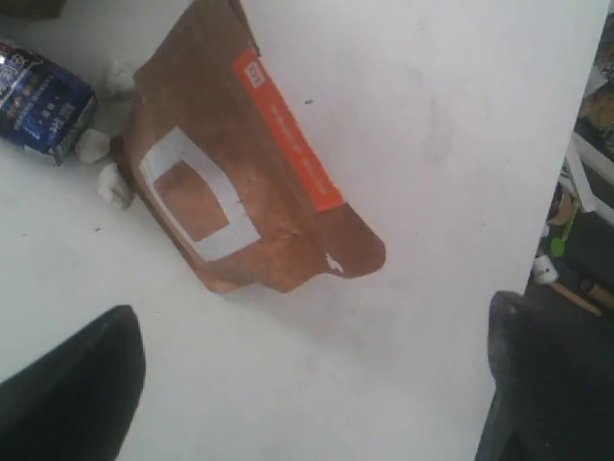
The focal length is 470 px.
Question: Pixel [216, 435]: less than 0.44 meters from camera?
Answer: yes

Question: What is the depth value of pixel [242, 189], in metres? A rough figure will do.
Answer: 0.22 meters

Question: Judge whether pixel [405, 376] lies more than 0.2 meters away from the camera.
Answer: yes

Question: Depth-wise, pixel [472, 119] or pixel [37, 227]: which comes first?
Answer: pixel [37, 227]

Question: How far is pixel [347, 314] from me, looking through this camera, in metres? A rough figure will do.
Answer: 0.37 meters

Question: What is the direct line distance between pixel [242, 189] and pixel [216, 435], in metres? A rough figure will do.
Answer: 0.19 meters

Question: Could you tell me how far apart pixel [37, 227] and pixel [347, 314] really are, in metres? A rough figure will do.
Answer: 0.22 meters

